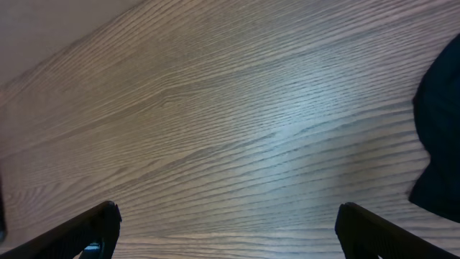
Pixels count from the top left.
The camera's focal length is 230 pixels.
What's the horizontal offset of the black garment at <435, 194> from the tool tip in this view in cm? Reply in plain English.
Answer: About 20.6 cm right.
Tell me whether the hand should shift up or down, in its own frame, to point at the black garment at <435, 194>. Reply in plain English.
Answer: You'd move down.
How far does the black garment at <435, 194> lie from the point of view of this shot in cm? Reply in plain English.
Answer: Approximately 23.0 cm.
